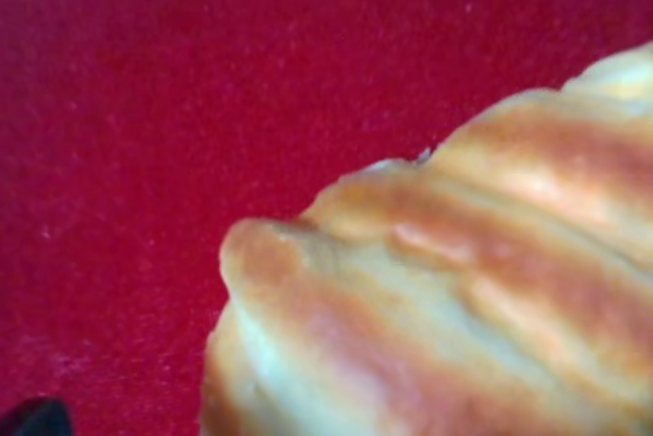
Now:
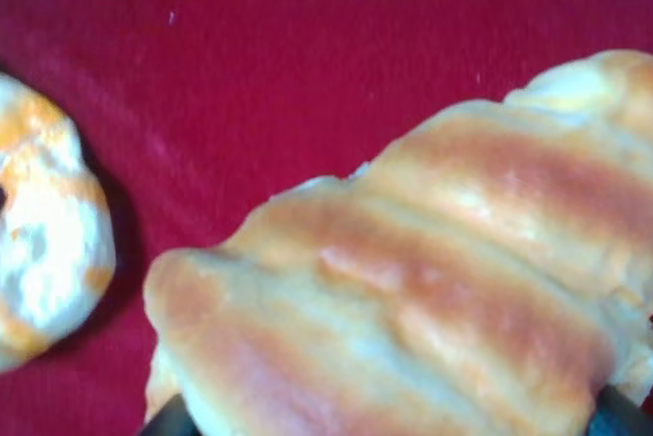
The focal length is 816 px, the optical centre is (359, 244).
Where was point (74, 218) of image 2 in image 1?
out of view
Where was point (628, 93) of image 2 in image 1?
moved
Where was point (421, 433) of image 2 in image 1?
moved
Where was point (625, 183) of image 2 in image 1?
moved
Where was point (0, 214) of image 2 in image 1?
out of view
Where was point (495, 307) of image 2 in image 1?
moved
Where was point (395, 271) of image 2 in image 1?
moved
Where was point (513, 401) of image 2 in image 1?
moved
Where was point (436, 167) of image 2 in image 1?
moved
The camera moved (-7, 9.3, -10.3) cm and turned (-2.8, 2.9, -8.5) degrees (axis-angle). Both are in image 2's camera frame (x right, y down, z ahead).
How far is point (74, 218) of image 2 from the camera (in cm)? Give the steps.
Match in image 1: out of view, so can't triangulate
Depth by eye ≈ 26.4 cm
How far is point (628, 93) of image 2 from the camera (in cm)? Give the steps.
Match in image 1: it moved, so can't triangulate
Depth by eye ≈ 11.9 cm
